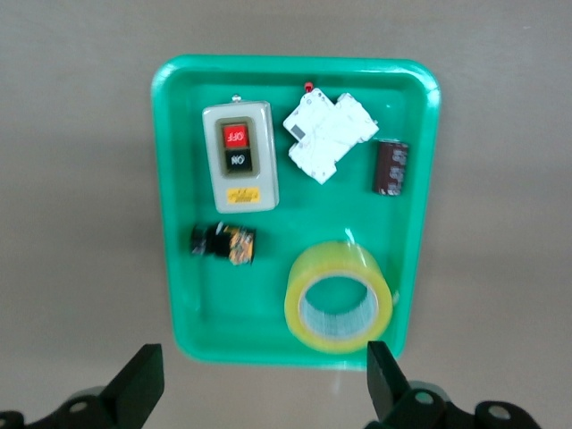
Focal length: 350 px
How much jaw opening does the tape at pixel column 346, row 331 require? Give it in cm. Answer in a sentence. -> A gripper closing on the tape at pixel column 346, row 331 needs an opening of about 11 centimeters.
